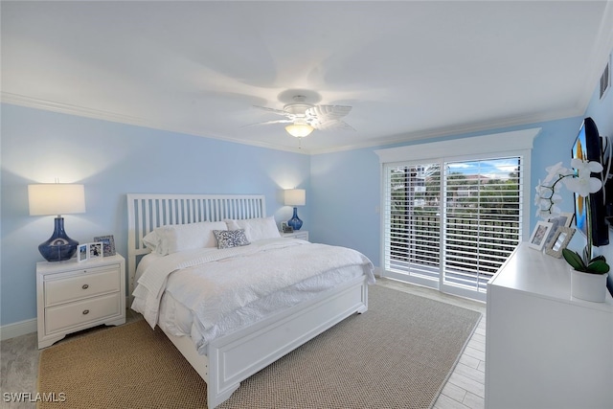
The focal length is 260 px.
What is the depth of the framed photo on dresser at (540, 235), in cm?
227.7
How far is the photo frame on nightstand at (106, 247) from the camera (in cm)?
293.9
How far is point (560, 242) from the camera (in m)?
1.957
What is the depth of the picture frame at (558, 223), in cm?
215.6
